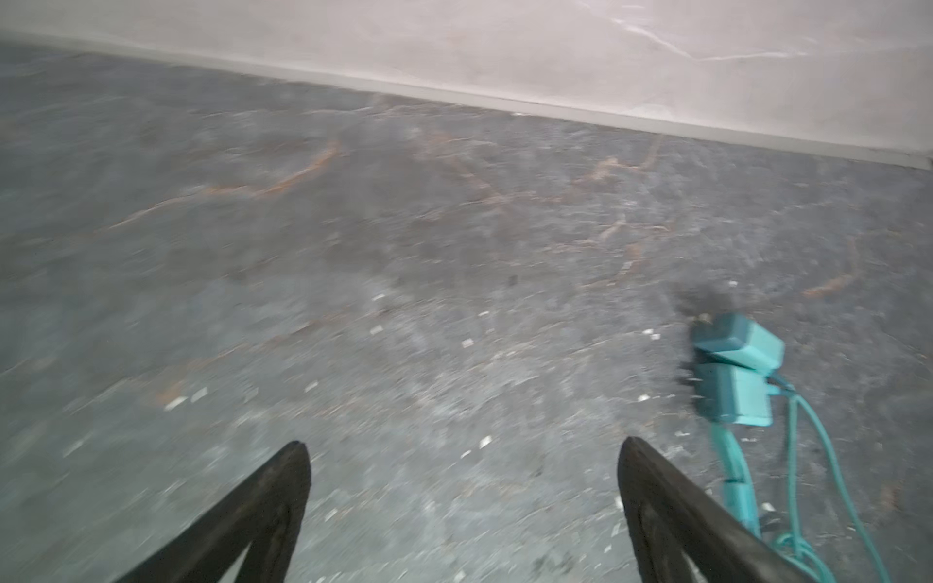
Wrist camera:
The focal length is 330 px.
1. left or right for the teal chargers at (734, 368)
Easy: right.
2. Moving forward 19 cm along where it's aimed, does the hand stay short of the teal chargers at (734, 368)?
No.
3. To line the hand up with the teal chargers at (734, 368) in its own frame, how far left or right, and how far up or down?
Move the gripper 21.8 cm right and 9.2 cm down.
